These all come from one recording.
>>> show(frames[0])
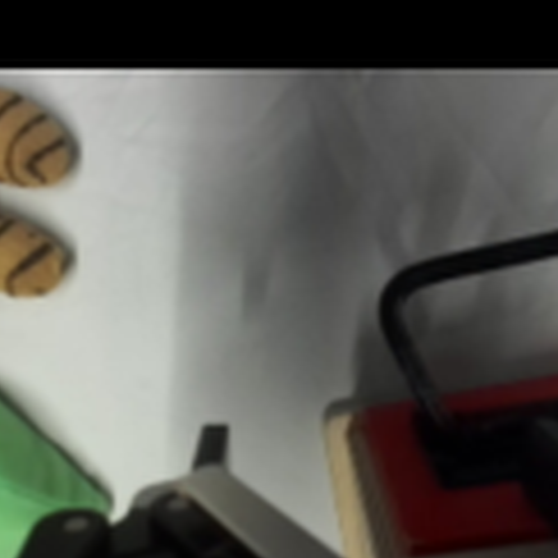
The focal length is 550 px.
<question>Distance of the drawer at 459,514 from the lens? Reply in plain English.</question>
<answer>About 15.1 cm.</answer>
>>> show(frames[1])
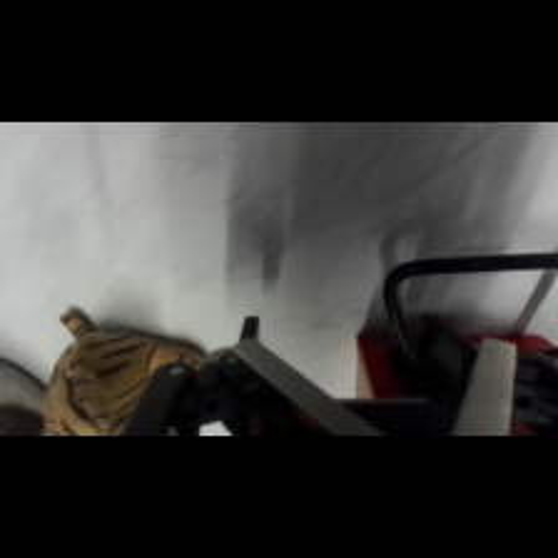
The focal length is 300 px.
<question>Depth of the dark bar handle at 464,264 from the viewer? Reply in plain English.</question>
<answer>I'd estimate 14.7 cm.</answer>
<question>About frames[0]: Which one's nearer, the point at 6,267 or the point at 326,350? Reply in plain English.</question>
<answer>Going with the point at 6,267.</answer>
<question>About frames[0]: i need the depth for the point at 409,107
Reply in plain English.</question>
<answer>That's 21.0 cm.</answer>
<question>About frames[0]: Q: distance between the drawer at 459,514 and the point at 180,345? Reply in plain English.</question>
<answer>12.4 cm</answer>
